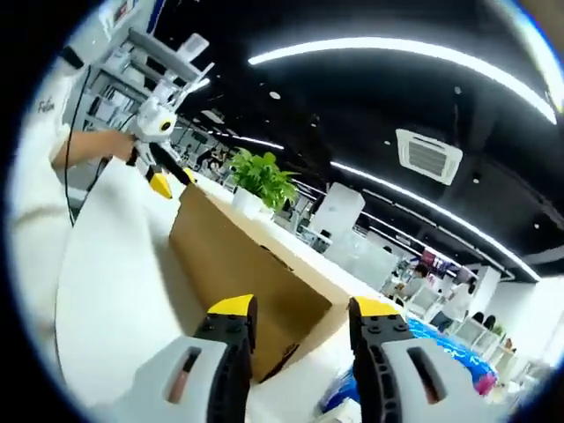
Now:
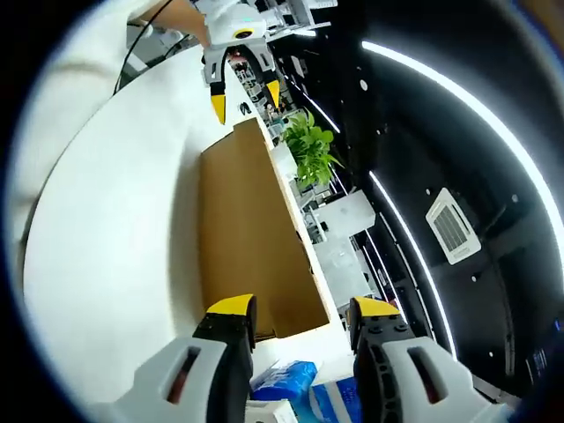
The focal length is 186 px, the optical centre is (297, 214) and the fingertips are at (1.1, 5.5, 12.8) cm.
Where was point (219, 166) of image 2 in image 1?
[187, 238]
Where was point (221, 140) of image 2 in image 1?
[177, 216]
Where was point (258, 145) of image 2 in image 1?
[205, 202]
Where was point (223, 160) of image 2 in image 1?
[187, 232]
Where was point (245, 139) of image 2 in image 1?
[195, 204]
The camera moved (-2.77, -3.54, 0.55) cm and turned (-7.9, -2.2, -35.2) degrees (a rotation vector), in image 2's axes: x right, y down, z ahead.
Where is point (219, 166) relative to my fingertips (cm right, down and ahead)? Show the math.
Match in image 1: (187, 238)
Lens distortion: too large to triangulate
Depth by eye ~ 23.5 cm
Right of the camera ~ -10.7 cm
Down from the camera ~ -6.7 cm
From the fingertips = (right, down, depth) - fingertips = (-10.7, -6.7, 23.5) - (1.1, 5.5, 12.8) = (-11.8, -12.2, 10.7) cm
Is that point where the fingertips would close? no
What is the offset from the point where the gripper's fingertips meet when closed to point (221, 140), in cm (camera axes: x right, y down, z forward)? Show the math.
Match in image 1: (177, 216)
Lens distortion: too large to triangulate
Depth by eye ~ 26.5 cm
Right of the camera ~ -12.2 cm
Down from the camera ~ -12.0 cm
From the fingertips = (right, down, depth) - fingertips = (-12.2, -12.0, 26.5) - (1.1, 5.5, 12.8) = (-13.3, -17.5, 13.7) cm
Is that point where the fingertips would close? no
